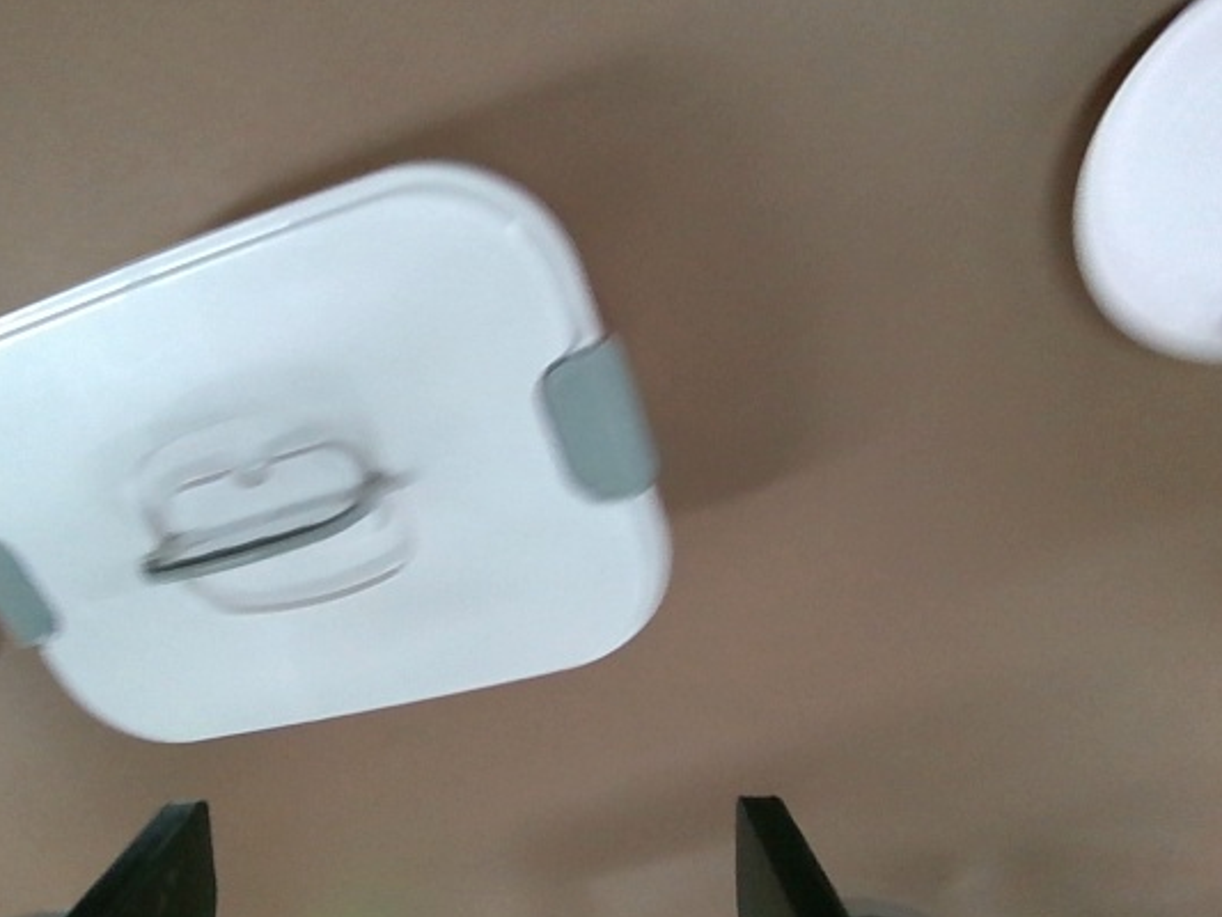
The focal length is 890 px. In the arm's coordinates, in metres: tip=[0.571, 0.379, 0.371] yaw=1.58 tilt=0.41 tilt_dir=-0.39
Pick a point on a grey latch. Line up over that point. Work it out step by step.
Grey latch: pixel (590, 395)
Where the gripper would land: (587, 386)
Error right in the image ~ 0.001 m
Error up in the image ~ -0.004 m
Image right, in the arm's axes = (cos(yaw), sin(yaw)) = (cos(1.58), sin(1.58)) = (-0.009, 1.000)
Image up, in the arm's axes = (-sin(yaw), cos(yaw)) = (-1.000, -0.009)
Move = error right * image right + error up * image up = 0.001 * (-0.009, 1.000) + (-0.004) * (-1.000, -0.009) = (0.004, 0.001) m
New position = tip + move = (0.571, 0.379) + (0.004, 0.001) = (0.575, 0.380) m
Distance to move = sqrt(0.004**2 + 0.001**2) = 0.004 m
Lined up before moving (within 0.02 m)? 0.004 < 0.02, so yes
